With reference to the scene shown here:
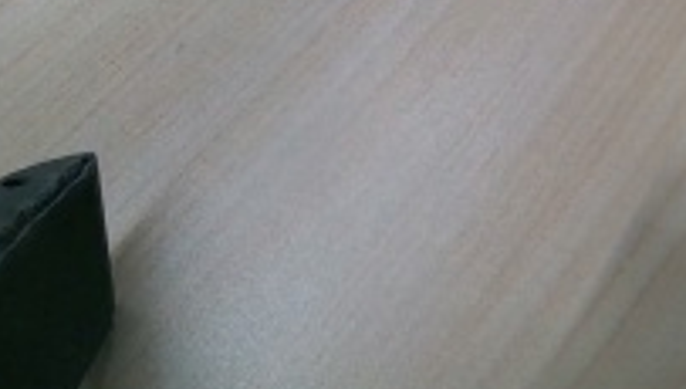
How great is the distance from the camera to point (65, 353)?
0.08m

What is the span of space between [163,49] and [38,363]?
0.209 feet

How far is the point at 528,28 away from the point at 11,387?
0.10 m

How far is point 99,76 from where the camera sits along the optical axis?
0.12 m

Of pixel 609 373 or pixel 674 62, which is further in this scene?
pixel 674 62

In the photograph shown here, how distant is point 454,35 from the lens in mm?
123

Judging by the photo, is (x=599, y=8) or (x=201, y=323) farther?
(x=599, y=8)

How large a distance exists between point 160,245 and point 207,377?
21 mm

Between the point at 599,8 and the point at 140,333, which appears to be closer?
the point at 140,333

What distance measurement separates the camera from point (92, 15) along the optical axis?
12.6 centimetres

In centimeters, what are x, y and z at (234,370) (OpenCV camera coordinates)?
(-1.5, 2.4, 10.2)

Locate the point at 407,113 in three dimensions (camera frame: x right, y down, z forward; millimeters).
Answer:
(10, -13, 118)

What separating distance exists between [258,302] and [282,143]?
25 millimetres

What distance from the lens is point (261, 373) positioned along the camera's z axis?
0.333ft

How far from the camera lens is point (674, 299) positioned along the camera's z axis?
104 mm

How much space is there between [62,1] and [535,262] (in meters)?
0.09

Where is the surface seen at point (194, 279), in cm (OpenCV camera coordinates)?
(-2.1, 1.2, 10.7)

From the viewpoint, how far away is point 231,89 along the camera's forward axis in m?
0.12

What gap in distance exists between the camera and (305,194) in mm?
112

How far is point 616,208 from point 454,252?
0.085ft

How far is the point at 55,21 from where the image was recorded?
126 millimetres
